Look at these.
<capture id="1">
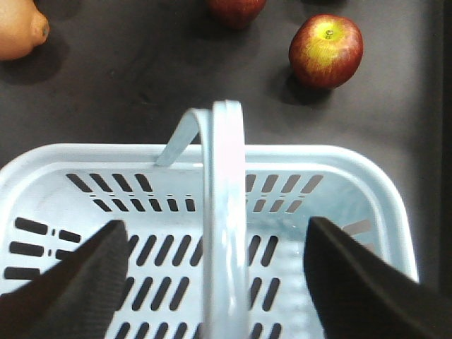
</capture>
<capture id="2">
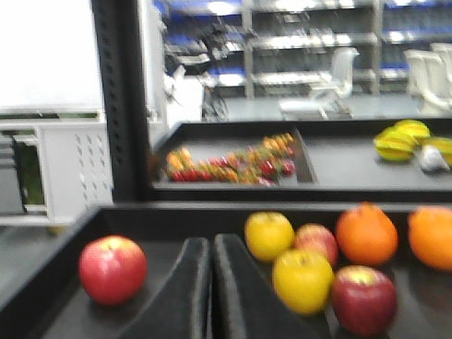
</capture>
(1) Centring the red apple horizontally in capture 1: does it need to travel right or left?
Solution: Left
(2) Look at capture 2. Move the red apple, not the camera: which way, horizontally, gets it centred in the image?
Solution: Right
